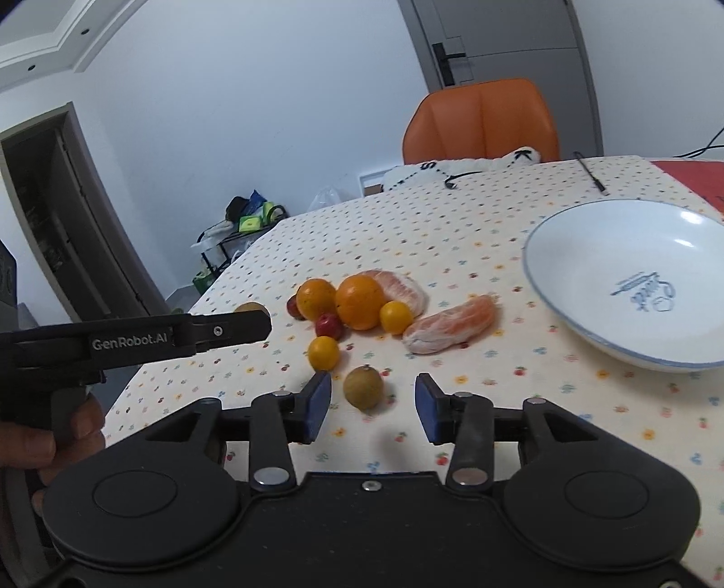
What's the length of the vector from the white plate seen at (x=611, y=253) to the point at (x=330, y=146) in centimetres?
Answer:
175.4 cm
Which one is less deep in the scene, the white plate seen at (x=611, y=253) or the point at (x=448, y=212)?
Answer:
The white plate seen at (x=611, y=253)
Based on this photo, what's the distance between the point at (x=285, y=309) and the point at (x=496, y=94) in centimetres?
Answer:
86.7 cm
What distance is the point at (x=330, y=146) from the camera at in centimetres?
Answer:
173.0 cm
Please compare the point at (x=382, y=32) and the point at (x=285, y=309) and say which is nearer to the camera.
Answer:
The point at (x=285, y=309)
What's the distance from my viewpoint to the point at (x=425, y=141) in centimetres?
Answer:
93.1 cm
